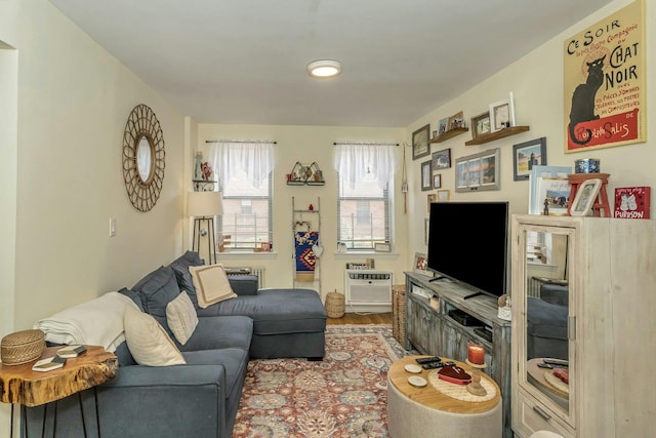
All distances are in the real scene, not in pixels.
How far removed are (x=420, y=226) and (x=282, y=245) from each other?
1.86 metres

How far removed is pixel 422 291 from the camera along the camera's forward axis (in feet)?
10.6

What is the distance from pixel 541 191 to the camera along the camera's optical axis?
5.97 feet

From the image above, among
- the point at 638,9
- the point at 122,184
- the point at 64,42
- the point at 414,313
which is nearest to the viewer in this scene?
the point at 638,9

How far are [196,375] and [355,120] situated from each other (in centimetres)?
350

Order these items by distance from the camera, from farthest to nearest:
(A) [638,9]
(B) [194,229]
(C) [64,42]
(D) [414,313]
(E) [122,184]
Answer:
(B) [194,229], (D) [414,313], (E) [122,184], (C) [64,42], (A) [638,9]

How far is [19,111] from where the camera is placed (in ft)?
5.42

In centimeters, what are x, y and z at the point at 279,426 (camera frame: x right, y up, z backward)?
(-32, -135, -222)

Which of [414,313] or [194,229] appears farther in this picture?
[194,229]

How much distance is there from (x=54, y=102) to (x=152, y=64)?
930mm

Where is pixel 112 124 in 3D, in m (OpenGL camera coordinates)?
(-1.61, 0.70, -2.54)

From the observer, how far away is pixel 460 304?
2514mm

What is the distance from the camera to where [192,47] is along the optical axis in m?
2.34

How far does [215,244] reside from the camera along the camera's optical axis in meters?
4.61

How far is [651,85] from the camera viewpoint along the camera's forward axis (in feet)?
5.37

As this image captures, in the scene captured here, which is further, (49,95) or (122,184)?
(122,184)

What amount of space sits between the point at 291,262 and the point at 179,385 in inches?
122

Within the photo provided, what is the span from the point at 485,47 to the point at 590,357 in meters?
1.99

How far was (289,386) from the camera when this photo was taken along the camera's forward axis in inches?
107

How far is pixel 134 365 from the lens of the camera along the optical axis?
1.87 meters

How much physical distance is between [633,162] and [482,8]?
1131 millimetres

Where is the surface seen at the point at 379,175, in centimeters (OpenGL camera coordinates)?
(72, 60, -477)

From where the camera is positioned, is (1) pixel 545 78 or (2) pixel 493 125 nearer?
(1) pixel 545 78
